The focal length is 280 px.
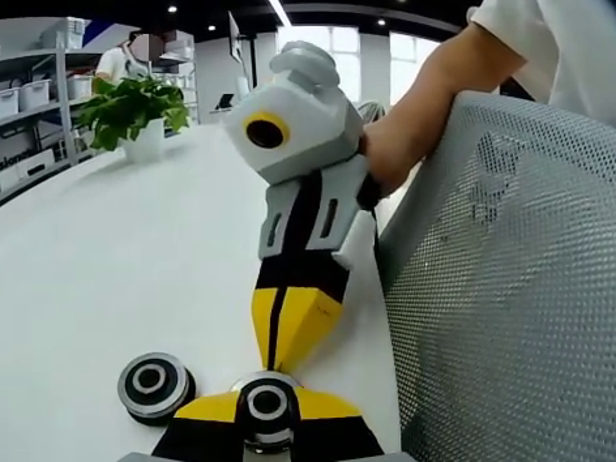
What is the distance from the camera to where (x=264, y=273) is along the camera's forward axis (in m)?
0.171

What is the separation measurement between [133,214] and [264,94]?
1.064 feet

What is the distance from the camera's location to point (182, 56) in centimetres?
342.0

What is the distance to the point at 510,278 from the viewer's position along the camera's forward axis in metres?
0.131

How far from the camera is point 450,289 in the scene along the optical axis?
177 millimetres

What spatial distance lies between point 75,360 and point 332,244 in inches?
7.78

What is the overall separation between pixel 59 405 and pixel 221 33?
5950mm

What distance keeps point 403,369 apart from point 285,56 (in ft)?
0.752

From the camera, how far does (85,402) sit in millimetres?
104

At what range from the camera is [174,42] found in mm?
3211

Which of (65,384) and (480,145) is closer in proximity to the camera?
(65,384)

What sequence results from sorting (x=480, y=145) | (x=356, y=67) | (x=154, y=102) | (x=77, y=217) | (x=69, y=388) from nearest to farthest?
1. (x=69, y=388)
2. (x=480, y=145)
3. (x=77, y=217)
4. (x=154, y=102)
5. (x=356, y=67)

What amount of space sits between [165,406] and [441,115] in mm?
310

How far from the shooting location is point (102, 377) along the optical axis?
0.405ft

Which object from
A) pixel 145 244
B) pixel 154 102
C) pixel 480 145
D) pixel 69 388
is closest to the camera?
pixel 69 388

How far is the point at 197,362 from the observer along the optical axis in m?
0.149

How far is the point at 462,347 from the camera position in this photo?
0.143 meters

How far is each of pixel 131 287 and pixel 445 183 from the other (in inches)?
11.69

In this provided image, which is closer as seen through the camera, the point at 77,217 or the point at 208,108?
the point at 77,217

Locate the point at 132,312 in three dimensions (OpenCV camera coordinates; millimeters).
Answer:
(-139, 62, 181)

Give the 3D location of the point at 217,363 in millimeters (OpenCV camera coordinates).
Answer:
(-55, 81, 150)

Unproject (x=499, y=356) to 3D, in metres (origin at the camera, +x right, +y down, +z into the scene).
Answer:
(0.109, 0.064, 0.114)

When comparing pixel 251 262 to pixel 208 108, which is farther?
pixel 208 108
